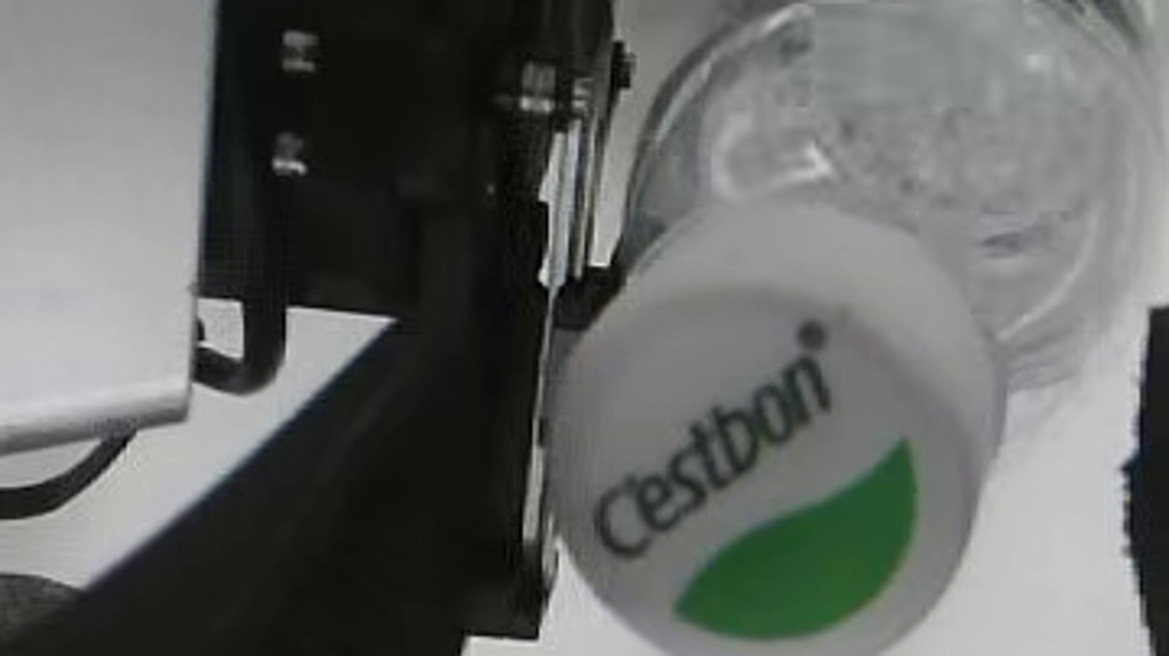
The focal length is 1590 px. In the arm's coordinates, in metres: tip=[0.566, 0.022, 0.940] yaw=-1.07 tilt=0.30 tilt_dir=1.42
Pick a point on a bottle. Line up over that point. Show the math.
Bottle: pixel (897, 176)
Where the gripper would land: (807, 432)
Offset right in the image ≈ -0.002 m
Offset up in the image ≈ 0.005 m
Image right, in the arm's axes = (cos(yaw), sin(yaw)) = (cos(-1.07), sin(-1.07)) = (0.480, -0.877)
Image up, in the arm's axes = (-sin(yaw), cos(yaw)) = (0.877, 0.480)
Move = offset right × image right + offset up × image up = -0.002 × (0.480, -0.877) + 0.005 × (0.877, 0.480) = (0.003, 0.004) m
New position = tip + move = (0.566, 0.022) + (0.003, 0.004) = (0.569, 0.026) m
Distance to move = √(0.003² + 0.004²) = 0.005 m
Lined up already (within 0.02 m)? 0.005 < 0.02, so yes
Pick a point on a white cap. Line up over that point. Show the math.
White cap: pixel (774, 417)
Where the gripper would land: (807, 432)
Offset right in the image ≈ -0.001 m
Offset up in the image ≈ 0.005 m
Image right, in the arm's axes = (cos(yaw), sin(yaw)) = (cos(-1.07), sin(-1.07)) = (0.480, -0.877)
Image up, in the arm's axes = (-sin(yaw), cos(yaw)) = (0.877, 0.480)
Move = offset right × image right + offset up × image up = -0.001 × (0.480, -0.877) + 0.005 × (0.877, 0.480) = (0.004, 0.003) m
New position = tip + move = (0.566, 0.022) + (0.004, 0.003) = (0.570, 0.025) m
Distance to move = √(0.004² + 0.003²) = 0.005 m
Lined up already (within 0.02 m)? 0.005 < 0.02, so yes
